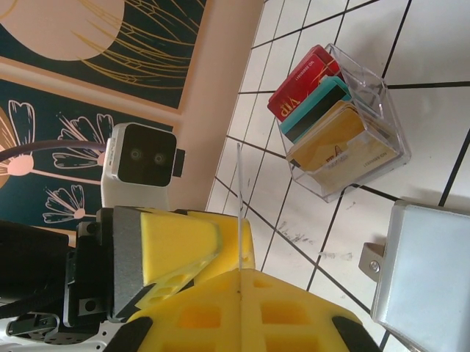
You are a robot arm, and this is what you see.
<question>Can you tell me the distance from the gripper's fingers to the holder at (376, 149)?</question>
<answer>~0.210 meters</answer>
